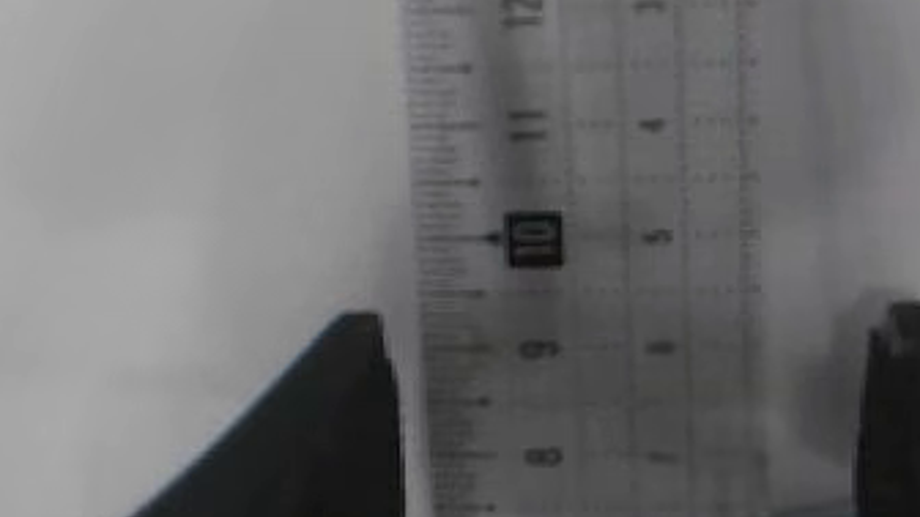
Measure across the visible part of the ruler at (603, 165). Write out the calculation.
True span ≈ 3.0 cm
Endpoints: (412, 168), (752, 163)
Span in the image = √((752 - 412)² + (168 - 163)²) = 340 px
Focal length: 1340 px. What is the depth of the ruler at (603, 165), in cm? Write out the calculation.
Distance from the camera = focal length · true span / span in the image = 1340 · 3.0 / 340 = 11.8 cm
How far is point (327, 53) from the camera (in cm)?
11.9
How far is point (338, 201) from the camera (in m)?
0.122
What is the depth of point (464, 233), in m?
0.121
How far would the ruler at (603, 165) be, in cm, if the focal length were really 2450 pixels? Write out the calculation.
Distance from the camera = focal length · true span / span in the image = 2450 · 3.0 / 340 = 21.6 cm
